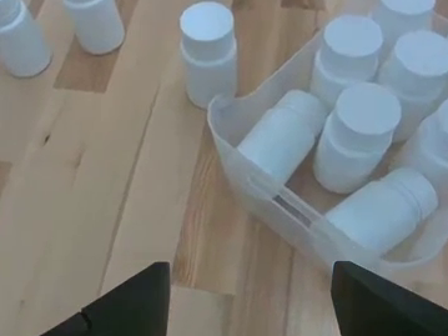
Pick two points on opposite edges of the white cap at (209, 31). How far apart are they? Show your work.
Real size ~ 3.4 cm
Endpoints: (181, 31), (233, 31)
Apparent size = 233 - 181 = 52 px
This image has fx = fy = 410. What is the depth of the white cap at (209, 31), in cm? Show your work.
Distance from the camera = focal length * real size / apparent size = 410 * 3.4 / 52 = 26.8 cm
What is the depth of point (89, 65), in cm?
34.6
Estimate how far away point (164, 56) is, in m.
0.345
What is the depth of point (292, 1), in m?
0.364
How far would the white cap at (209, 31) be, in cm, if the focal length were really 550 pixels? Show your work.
Distance from the camera = focal length * real size / apparent size = 550 * 3.4 / 52 = 36.0 cm
